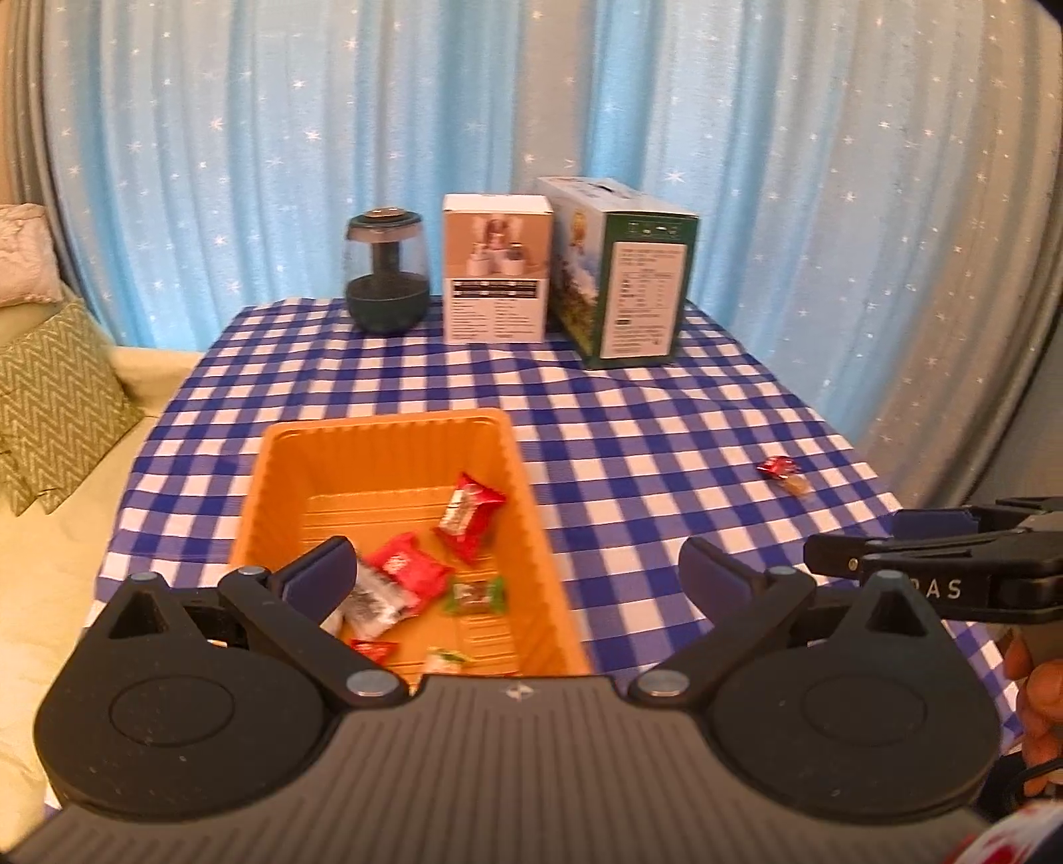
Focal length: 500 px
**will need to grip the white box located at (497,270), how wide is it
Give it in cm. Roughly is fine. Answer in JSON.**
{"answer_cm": 13}

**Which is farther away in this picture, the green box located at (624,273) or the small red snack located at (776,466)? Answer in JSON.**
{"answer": "green box"}

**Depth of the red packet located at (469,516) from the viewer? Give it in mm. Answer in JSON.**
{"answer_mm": 365}

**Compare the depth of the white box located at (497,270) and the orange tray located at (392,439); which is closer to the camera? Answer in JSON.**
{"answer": "orange tray"}

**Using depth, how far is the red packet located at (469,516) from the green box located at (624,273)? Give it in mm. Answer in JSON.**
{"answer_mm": 343}

